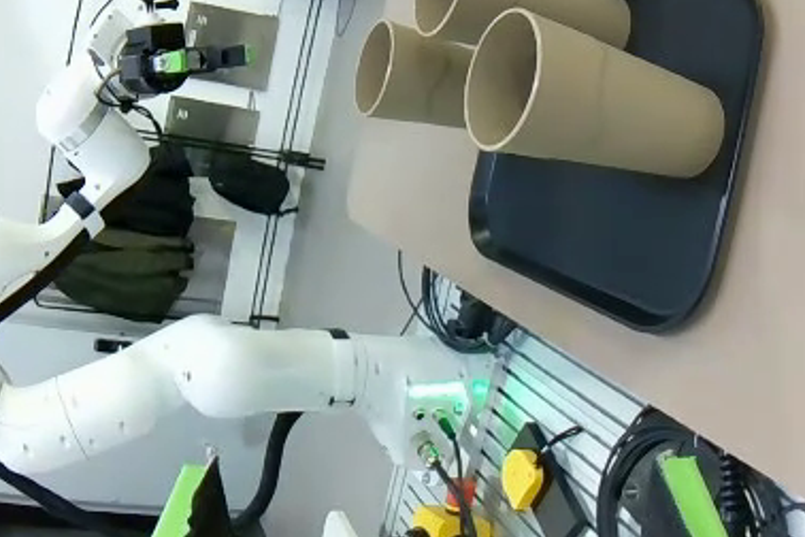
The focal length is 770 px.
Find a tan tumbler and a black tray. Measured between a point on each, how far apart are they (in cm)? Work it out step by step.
Tan tumbler: at (552, 94), depth ≈ 41.1 cm
Black tray: at (618, 239), depth ≈ 57.6 cm
Gap across the image ≈ 11.0 cm
Depth gap = 57.6 - 41.1 = 16.5 cm
Distance = sqrt(gap across the image^2 + depth gap^2) = sqrt(11.0^2 + 16.5^2) = 19.8 cm
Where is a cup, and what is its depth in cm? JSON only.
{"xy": [409, 77], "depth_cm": 62.4}
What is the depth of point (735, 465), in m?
0.59
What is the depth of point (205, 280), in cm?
425.8
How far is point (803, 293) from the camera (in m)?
0.41
